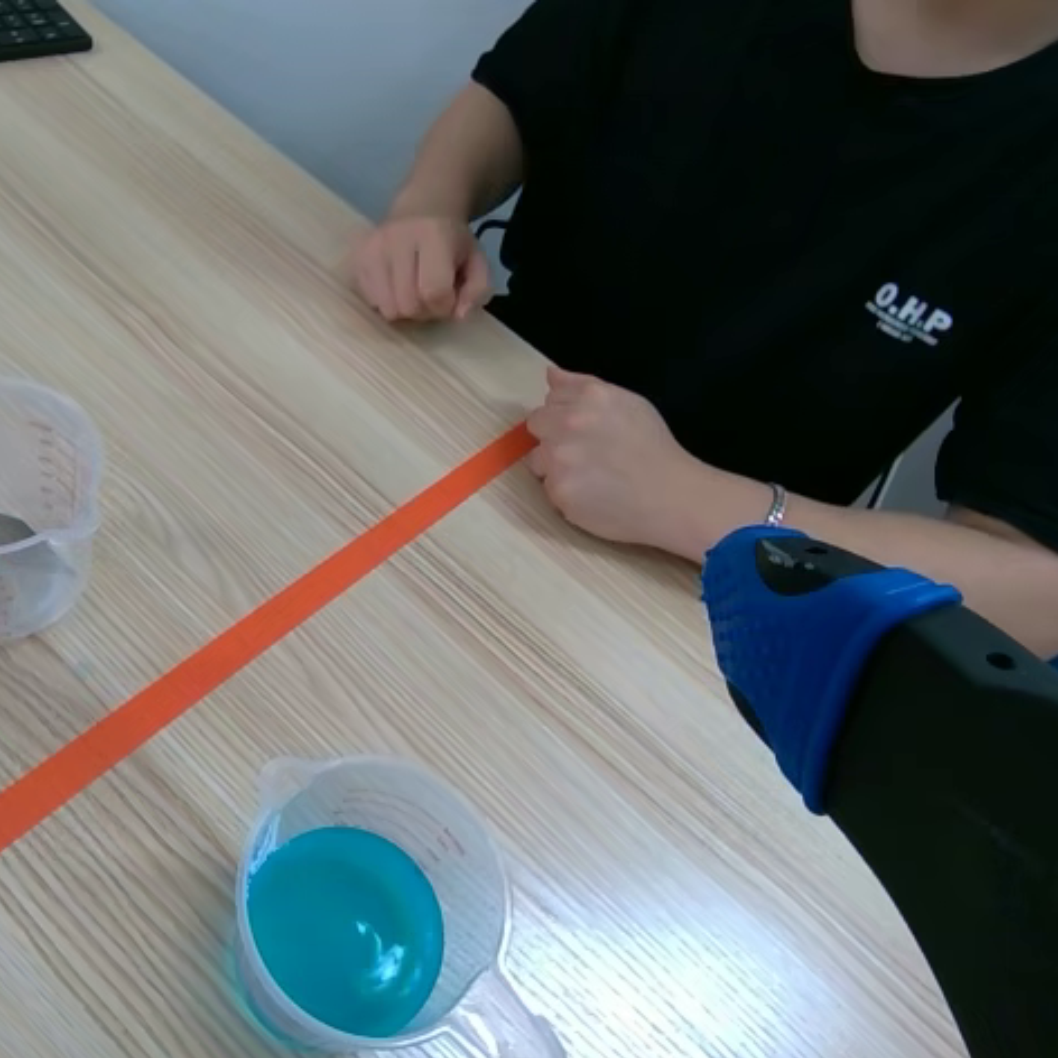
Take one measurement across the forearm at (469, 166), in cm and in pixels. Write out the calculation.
True size ~ 7.6 cm
Edge pixels: (422, 143), (515, 189)
Apparent size = sqrt((515 - 422)**2 + (189 - 143)**2) = 104 px
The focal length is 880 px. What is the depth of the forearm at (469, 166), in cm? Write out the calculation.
Distance from the camera = focal length * true size / apparent size = 880 * 7.6 / 104 = 64.3 cm
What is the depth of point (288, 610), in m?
0.443
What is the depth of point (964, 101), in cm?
46.1
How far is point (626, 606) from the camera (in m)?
0.512
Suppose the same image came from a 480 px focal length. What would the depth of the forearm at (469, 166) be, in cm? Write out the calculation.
Distance from the camera = focal length * true size / apparent size = 480 * 7.6 / 104 = 35.1 cm
